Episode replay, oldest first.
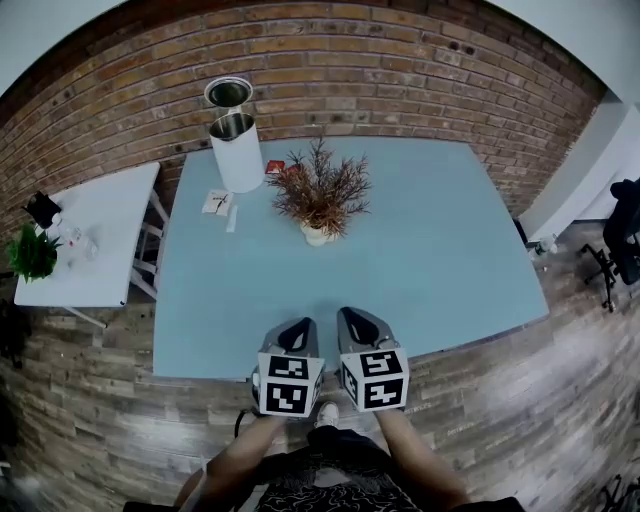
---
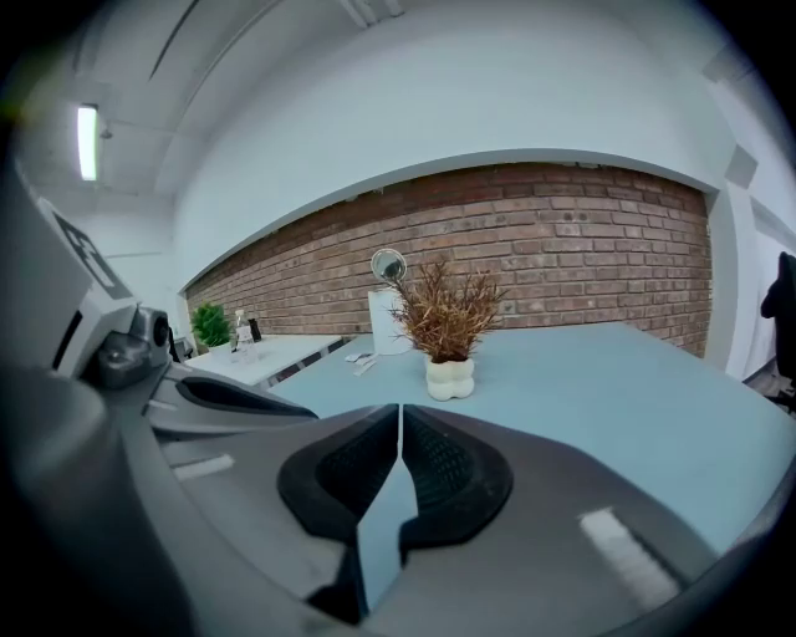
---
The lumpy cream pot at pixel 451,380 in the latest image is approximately 9 cm in width.
